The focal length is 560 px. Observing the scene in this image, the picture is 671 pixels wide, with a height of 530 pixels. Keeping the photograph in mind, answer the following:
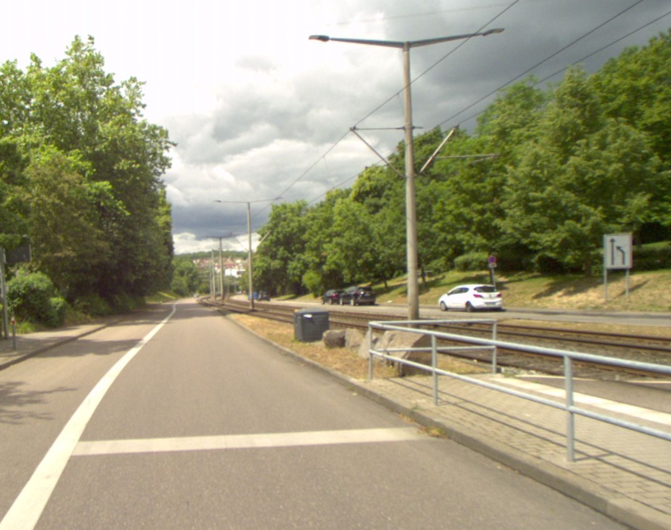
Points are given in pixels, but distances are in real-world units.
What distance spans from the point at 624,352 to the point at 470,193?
29.9 m

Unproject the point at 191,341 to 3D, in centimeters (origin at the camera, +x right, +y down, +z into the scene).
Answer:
(-508, 262, 1858)

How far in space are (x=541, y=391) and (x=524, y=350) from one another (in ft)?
19.3

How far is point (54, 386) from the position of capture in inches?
369

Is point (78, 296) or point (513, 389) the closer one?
point (513, 389)

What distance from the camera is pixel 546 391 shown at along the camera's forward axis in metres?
8.79

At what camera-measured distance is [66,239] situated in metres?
25.5

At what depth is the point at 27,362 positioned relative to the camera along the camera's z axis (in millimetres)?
12514

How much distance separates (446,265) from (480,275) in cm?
845

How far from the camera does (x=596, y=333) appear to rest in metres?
18.1

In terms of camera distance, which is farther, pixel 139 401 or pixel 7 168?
pixel 7 168

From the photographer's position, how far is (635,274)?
104 feet

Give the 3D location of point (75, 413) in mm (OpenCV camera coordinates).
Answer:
(-3720, 2111, 7199)

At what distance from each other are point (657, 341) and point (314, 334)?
7659 mm

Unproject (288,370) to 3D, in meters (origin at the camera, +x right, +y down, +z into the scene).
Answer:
(-1.10, 2.17, 11.54)

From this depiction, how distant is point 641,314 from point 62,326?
24672 mm

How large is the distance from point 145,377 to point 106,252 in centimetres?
1916

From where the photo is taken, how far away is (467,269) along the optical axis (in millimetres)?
57114

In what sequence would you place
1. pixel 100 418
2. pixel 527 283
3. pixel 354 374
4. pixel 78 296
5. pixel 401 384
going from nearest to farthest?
1. pixel 100 418
2. pixel 401 384
3. pixel 354 374
4. pixel 78 296
5. pixel 527 283

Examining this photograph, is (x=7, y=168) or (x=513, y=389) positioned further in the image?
(x=7, y=168)

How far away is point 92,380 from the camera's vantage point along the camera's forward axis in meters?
10.1

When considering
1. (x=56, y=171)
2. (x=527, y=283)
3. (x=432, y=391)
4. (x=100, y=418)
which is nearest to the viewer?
(x=100, y=418)

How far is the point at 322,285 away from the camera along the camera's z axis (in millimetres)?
74086
